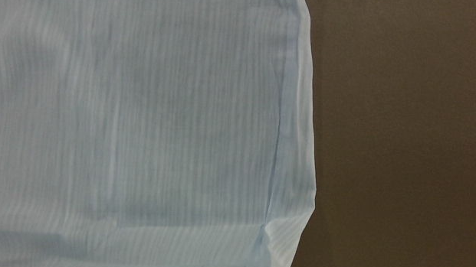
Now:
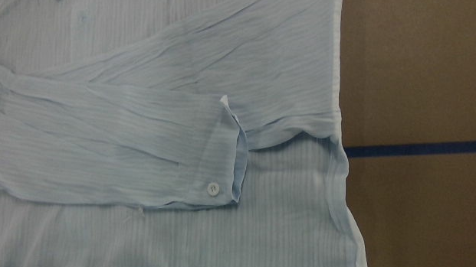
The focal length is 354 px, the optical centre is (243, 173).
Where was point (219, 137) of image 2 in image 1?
out of view
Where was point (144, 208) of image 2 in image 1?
out of view
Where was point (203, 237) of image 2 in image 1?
[115, 14]
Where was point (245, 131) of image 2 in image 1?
out of view
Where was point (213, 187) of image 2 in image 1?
out of view
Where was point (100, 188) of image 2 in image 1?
out of view
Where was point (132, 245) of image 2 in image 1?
[25, 23]
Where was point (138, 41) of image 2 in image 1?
out of view
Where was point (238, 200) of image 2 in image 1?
out of view
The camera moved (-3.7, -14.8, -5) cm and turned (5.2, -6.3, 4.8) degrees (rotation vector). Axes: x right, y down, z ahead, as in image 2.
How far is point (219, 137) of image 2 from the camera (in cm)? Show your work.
Same point in image 1: out of view, so can't triangulate
Depth by eye ~ 33.9 cm
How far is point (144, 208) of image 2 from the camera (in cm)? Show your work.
Same point in image 1: out of view, so can't triangulate
Depth by eye ~ 35.0 cm
